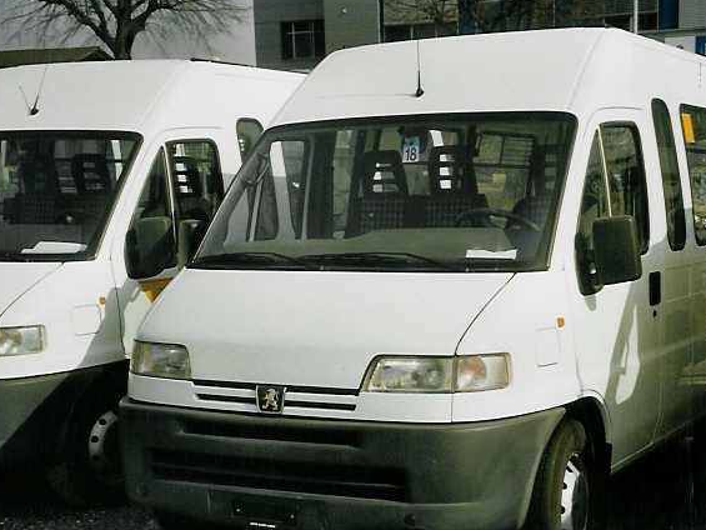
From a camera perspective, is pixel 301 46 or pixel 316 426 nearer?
pixel 316 426

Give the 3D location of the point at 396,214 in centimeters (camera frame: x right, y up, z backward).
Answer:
(20, 23, -572)

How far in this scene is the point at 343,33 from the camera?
41.5 metres

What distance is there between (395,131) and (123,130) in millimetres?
1879

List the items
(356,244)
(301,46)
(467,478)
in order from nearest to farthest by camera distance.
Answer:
(467,478), (356,244), (301,46)

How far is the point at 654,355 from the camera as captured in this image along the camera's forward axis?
6.15 m

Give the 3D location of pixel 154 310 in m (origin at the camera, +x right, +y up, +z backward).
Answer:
(-0.87, -0.20, -5.60)

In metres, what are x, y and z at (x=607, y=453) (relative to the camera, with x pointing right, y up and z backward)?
(1.15, -0.84, -5.66)

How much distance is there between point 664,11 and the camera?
36.5m

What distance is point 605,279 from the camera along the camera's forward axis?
5319mm

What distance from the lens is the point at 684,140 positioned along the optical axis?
683 centimetres

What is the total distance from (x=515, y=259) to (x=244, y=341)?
3.86ft

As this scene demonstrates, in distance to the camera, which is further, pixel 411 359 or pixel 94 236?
pixel 94 236

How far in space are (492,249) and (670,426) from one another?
1761 mm

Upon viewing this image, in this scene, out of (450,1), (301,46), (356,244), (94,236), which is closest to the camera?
(356,244)

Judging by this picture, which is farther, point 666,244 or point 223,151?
point 223,151

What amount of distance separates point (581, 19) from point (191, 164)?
2758 cm

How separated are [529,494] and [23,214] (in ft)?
11.5

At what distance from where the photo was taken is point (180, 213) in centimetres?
732

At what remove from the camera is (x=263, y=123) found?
818cm

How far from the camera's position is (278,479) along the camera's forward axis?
502 cm

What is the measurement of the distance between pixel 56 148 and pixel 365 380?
3069 mm

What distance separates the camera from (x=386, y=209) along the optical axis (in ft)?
18.9
